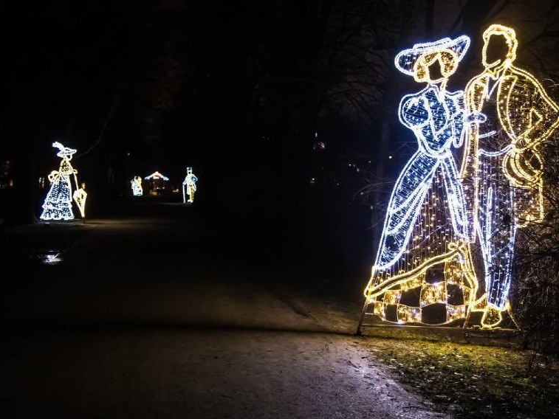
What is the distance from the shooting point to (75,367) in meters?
6.92

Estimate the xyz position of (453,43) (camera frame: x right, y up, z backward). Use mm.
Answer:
(2358, 2253, -8524)

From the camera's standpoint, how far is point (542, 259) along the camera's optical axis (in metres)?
5.83

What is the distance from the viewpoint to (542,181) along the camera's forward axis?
5851 mm

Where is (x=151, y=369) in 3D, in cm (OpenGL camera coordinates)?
(-142, -177, -696)

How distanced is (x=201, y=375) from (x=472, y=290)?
3990 mm

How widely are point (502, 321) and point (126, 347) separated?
512cm

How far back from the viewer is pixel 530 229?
607cm

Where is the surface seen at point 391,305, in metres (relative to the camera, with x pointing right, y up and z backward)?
(1.79, -1.53, -9.99)

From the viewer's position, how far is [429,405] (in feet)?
19.7

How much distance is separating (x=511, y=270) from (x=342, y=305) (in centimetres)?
638

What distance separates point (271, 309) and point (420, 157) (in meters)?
4.15

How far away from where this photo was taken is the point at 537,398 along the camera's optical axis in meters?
6.23

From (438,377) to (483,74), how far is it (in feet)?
13.0

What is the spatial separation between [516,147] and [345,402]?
11.7 ft

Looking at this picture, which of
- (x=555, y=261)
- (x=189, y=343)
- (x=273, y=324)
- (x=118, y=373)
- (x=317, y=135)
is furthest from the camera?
(x=317, y=135)

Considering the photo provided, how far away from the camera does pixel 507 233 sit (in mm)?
7097

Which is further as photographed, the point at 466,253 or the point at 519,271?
the point at 466,253

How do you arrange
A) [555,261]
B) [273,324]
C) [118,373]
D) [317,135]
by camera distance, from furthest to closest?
[317,135] > [273,324] > [118,373] > [555,261]

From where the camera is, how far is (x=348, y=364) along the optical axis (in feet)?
24.3

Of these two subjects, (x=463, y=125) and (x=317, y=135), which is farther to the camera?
(x=317, y=135)

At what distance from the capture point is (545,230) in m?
6.12

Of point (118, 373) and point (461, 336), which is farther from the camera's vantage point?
point (461, 336)
